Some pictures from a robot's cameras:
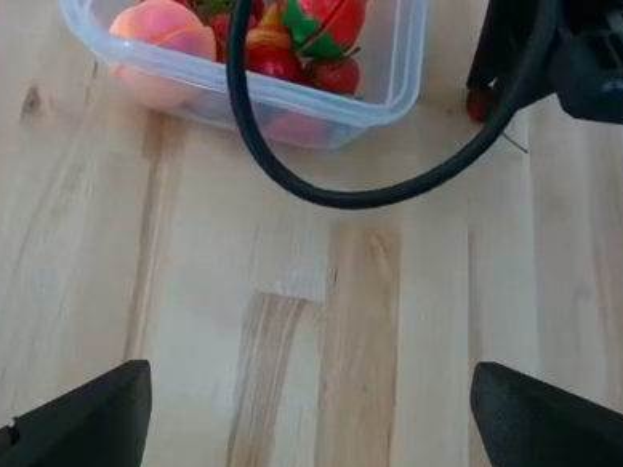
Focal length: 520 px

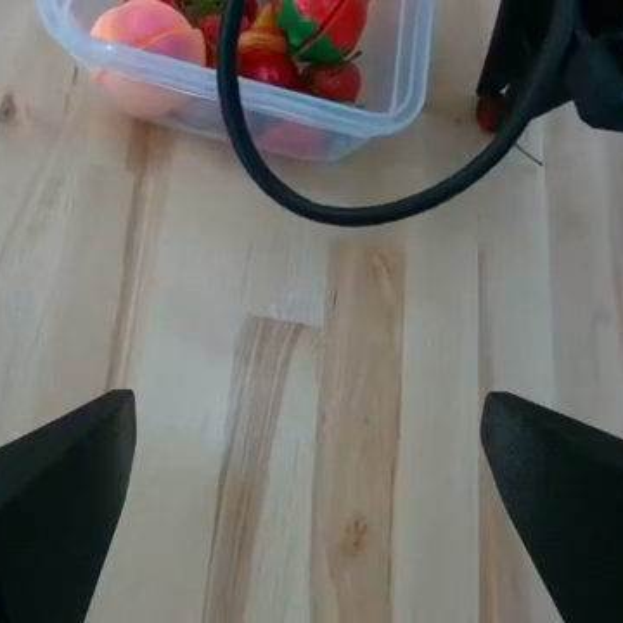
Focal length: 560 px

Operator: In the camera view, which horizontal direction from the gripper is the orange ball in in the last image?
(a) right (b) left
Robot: (b) left
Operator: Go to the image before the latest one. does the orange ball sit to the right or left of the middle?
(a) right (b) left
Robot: (b) left
